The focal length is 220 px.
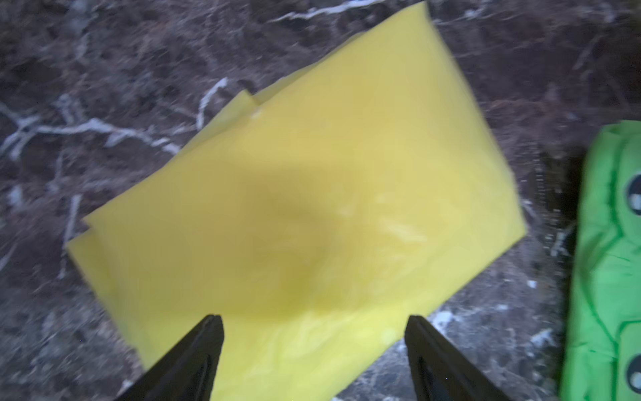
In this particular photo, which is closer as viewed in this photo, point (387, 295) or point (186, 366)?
point (186, 366)

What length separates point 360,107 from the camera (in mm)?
165

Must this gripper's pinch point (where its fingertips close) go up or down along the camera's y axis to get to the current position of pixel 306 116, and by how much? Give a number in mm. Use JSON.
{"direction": "up", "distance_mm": 107}

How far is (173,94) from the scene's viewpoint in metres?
0.166

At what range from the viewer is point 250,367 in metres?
0.149

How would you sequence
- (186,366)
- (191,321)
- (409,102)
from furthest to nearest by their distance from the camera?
(409,102) → (191,321) → (186,366)

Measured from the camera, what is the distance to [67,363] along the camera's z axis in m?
0.151

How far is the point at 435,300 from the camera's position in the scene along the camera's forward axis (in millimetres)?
165

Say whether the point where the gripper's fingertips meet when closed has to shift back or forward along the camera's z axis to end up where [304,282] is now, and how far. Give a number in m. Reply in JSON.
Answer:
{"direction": "forward", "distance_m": 0.062}

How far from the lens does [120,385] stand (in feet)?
0.504

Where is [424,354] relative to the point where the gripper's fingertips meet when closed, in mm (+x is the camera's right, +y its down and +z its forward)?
(40, 3, -13)

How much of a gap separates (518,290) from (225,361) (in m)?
0.239

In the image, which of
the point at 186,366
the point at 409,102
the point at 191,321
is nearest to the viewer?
the point at 186,366

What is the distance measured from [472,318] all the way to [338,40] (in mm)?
241

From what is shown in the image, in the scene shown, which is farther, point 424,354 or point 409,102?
point 409,102

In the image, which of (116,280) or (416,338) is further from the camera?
(116,280)

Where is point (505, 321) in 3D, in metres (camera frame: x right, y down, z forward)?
(0.160, 0.096, 0.188)

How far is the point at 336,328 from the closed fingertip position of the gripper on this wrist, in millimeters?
66

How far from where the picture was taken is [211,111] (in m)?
0.169

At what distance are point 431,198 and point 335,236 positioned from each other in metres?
0.076

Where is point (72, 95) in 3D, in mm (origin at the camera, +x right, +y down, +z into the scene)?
(-172, -69, 158)

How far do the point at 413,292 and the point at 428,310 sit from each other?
19 millimetres

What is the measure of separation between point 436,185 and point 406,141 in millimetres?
38

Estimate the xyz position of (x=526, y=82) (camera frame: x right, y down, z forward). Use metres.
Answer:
(0.190, -0.098, 0.201)

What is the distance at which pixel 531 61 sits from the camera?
20.2 cm

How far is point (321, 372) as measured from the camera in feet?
0.493

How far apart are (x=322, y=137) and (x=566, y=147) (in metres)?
0.227
